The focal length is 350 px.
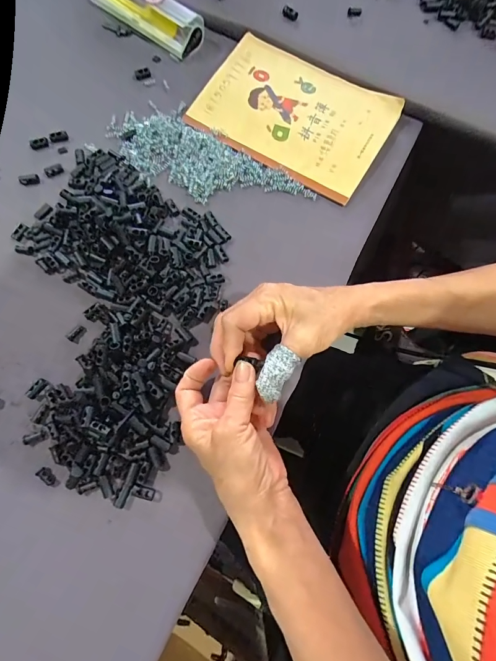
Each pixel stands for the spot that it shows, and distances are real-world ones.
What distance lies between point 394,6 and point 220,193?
34.1cm

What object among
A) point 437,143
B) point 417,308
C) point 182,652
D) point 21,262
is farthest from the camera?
point 182,652

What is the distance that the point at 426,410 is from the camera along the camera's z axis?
13.50 inches

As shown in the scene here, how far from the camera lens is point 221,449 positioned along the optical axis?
23.8 centimetres

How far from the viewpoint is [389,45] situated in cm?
42.3

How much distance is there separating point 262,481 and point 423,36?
54.8cm

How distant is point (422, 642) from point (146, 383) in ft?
0.892

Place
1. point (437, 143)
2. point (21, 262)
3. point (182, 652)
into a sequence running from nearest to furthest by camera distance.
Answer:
point (21, 262) → point (437, 143) → point (182, 652)

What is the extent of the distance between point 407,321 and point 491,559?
17.4cm

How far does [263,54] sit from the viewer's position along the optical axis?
404 millimetres

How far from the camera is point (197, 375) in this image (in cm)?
29.1

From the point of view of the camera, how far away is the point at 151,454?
299 millimetres

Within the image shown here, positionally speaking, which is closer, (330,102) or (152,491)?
(152,491)

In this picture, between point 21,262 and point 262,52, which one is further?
point 262,52

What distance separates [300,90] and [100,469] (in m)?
0.445

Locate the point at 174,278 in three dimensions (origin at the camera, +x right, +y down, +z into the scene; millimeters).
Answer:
(-70, -50, 332)

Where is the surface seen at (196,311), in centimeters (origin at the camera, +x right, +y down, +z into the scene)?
(-4.9, -1.8, 33.1)

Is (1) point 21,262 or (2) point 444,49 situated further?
(2) point 444,49

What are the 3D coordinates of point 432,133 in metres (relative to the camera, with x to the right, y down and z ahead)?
(0.209, -0.223, 0.384)

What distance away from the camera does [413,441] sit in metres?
0.322

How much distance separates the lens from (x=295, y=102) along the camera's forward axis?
388mm

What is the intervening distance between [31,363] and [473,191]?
55.3cm

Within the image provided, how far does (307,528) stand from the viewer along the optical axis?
0.250 m
